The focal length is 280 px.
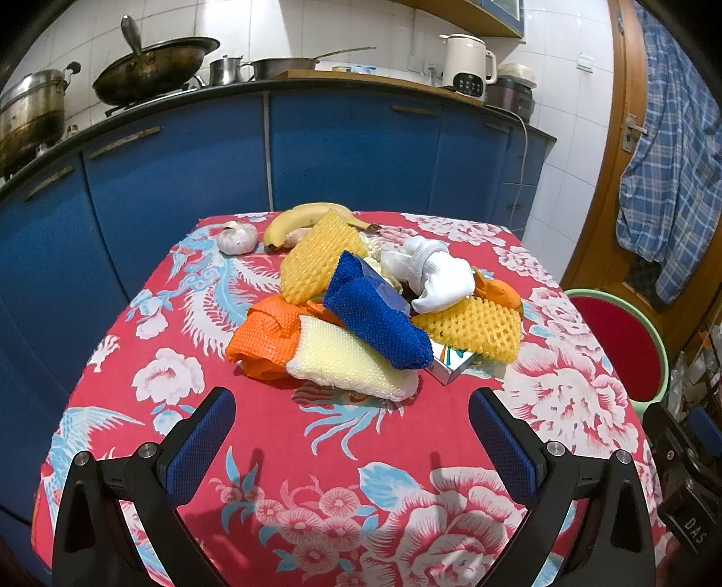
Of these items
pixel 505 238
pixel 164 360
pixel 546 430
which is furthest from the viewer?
pixel 505 238

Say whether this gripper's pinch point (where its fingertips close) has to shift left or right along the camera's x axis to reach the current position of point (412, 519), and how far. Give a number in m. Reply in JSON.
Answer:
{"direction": "right", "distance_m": 0.033}

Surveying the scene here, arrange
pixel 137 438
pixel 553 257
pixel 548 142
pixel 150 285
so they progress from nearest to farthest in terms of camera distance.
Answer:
pixel 137 438, pixel 150 285, pixel 548 142, pixel 553 257

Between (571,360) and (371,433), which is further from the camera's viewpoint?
(571,360)

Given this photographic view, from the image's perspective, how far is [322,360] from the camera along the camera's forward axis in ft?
0.546

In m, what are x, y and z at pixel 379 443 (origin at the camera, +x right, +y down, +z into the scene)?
(0.016, 0.087, 0.164)

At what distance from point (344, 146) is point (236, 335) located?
1.748 feet

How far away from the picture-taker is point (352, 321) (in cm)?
17.7

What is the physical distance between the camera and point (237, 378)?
19.6 centimetres

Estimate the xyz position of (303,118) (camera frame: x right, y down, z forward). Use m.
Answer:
(-0.106, -0.387, 0.466)

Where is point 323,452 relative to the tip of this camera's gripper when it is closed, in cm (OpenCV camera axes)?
(-1.9, 5.5, 2.7)

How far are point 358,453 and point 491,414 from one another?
100 millimetres

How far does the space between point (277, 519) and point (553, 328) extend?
0.311 meters

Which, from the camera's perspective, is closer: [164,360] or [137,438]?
[137,438]

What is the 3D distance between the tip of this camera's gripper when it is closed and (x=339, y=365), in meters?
0.039

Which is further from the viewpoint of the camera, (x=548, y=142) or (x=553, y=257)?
(x=553, y=257)

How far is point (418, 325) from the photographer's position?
20.6 cm

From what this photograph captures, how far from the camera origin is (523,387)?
0.197 m

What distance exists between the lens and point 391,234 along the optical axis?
393 millimetres

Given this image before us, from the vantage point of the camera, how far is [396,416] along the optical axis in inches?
7.06

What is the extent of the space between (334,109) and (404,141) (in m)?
0.212

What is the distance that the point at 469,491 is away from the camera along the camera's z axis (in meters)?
0.136

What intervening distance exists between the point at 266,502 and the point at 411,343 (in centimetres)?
12.8

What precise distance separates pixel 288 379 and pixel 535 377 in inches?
8.27

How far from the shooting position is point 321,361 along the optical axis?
0.166m

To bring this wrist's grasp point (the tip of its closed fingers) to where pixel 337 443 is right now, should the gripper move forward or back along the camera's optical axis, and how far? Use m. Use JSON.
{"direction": "forward", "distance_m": 0.032}

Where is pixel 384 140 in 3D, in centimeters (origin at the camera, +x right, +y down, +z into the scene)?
(7.3, -40.7, 58.5)
